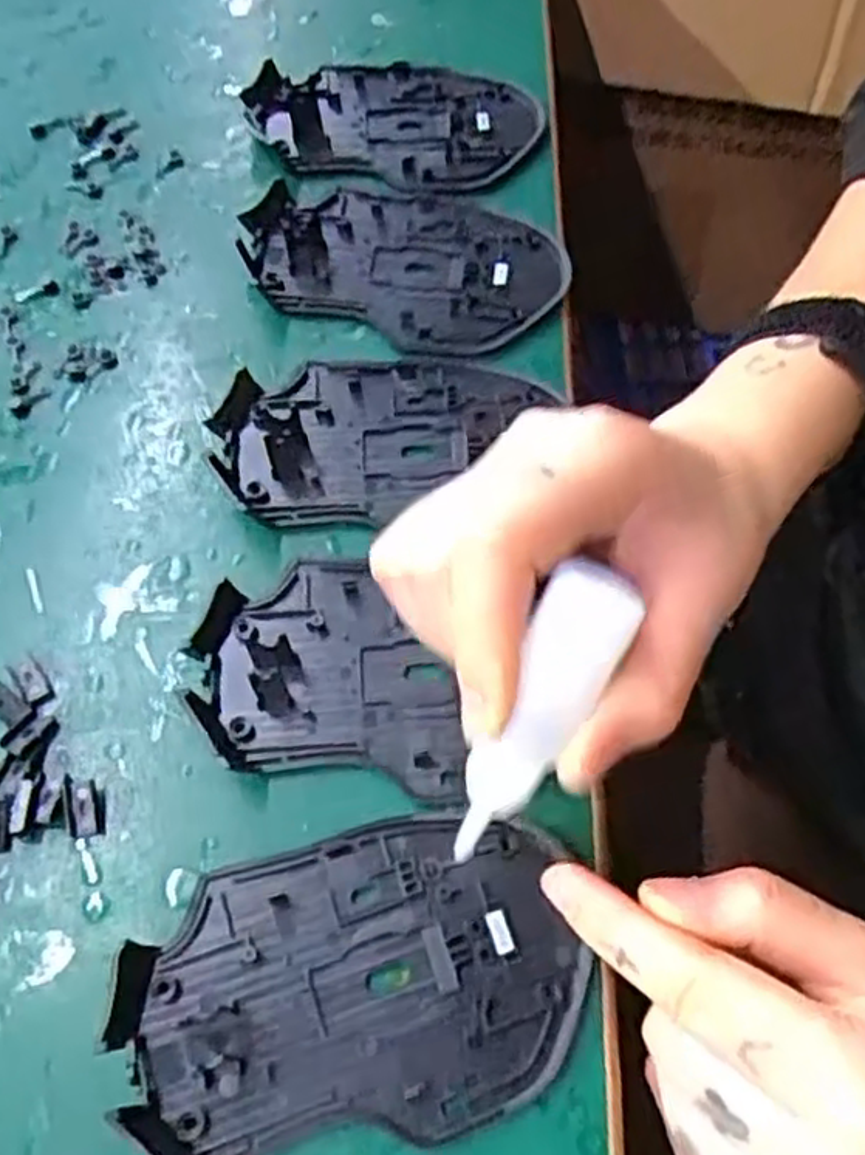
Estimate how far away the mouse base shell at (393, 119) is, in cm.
39.1
